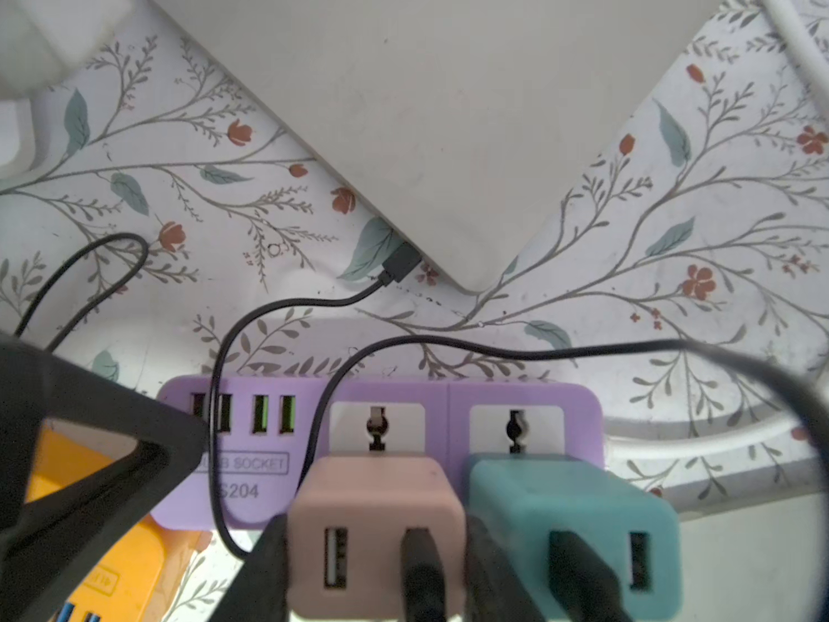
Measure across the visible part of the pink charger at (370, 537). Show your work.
Actual span ≈ 4.0 cm
Edges: (287, 537), (465, 537)
Apparent span = 465 - 287 = 178 px
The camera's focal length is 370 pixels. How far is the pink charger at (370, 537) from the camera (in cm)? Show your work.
Distance from the camera = focal length × actual span / apparent span = 370 × 4.0 / 178 = 8.3 cm
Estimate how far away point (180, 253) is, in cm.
16.6
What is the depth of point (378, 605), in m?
0.08
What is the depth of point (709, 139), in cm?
17.9
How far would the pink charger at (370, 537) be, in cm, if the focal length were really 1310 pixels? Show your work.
Distance from the camera = focal length × actual span / apparent span = 1310 × 4.0 / 178 = 29.4 cm
